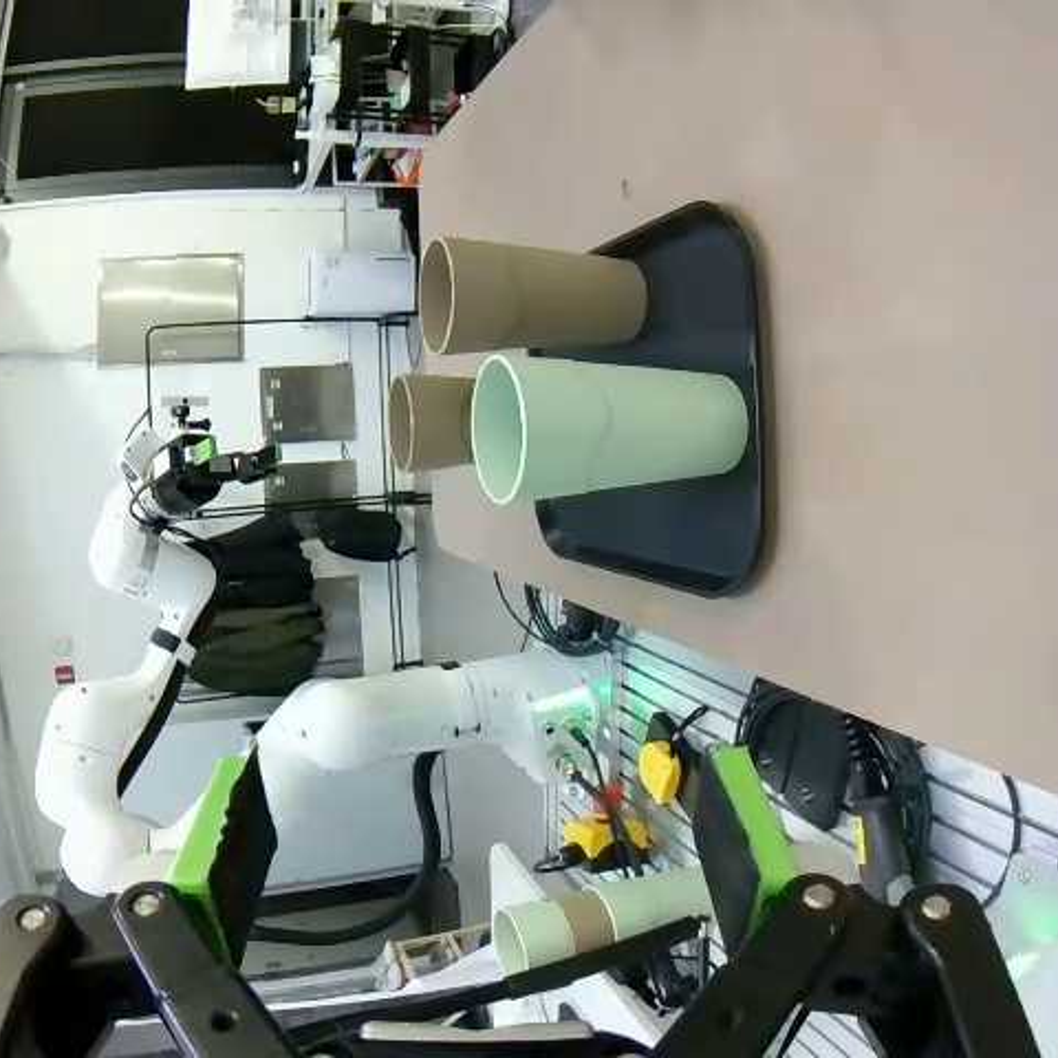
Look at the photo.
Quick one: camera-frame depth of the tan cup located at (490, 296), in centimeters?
about 51.9 centimeters
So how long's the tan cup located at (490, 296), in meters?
about 0.171 meters
